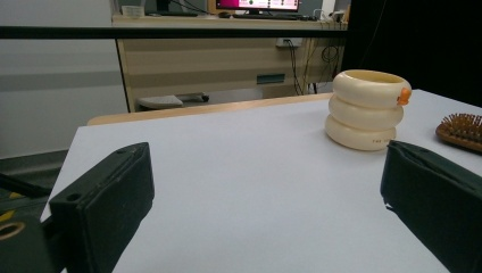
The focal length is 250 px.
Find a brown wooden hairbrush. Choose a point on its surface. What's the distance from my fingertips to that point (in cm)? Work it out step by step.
Where the fingertips would meet: at (262, 152), depth ≈ 11.4 cm
Brown wooden hairbrush: at (459, 129), depth ≈ 37.3 cm
Ahead = object depth − fingertip depth = 37.3 − 11.4 = 25.9 cm
Right of the fingertips ≈ 32.3 cm
Down from the fingertips ≈ -1.9 cm
Straight-line distance = √(ahead² + right² + down²) = √(25.9² + 32.3² + (-1.9)²) = 41.4 cm
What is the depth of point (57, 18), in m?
1.114
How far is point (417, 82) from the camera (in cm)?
140.4
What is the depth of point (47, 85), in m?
1.207
